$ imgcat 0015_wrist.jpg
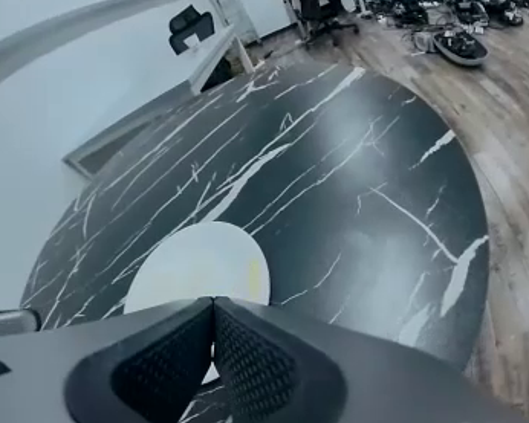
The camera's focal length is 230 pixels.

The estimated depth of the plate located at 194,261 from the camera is 8.7 inches.
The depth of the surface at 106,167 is 21.8 inches.
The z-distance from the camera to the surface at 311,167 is 9.6 inches.
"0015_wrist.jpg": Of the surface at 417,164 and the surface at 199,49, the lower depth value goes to the surface at 417,164.
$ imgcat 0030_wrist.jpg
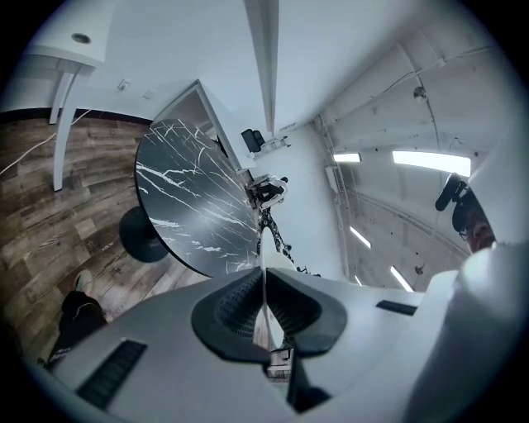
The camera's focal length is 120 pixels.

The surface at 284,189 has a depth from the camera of 115.4 inches.
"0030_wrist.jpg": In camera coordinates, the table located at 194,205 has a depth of 15.1 inches.
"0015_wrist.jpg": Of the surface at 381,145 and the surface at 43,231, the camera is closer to the surface at 381,145.
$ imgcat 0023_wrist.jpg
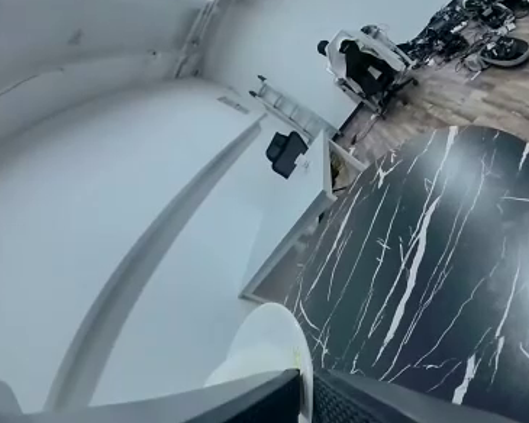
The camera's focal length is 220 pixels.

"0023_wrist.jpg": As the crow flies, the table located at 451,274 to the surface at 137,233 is 62.1 inches.
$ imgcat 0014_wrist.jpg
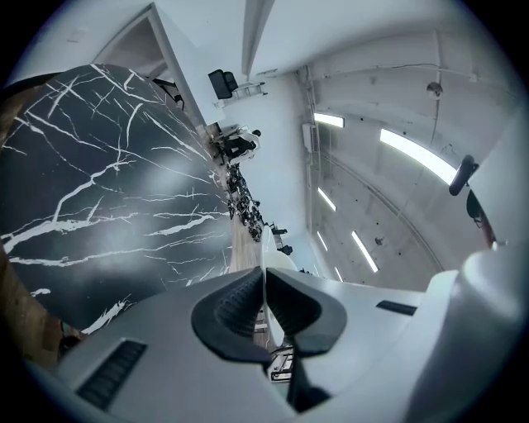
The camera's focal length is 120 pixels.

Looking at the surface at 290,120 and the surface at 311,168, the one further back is the surface at 311,168.
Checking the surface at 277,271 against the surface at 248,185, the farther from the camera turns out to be the surface at 248,185.
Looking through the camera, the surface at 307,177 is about 205.4 inches away.
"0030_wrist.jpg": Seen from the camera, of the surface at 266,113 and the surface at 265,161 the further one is the surface at 265,161.
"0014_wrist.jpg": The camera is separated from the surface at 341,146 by 119.2 inches.
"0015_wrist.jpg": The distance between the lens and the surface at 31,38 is 27.6 inches.
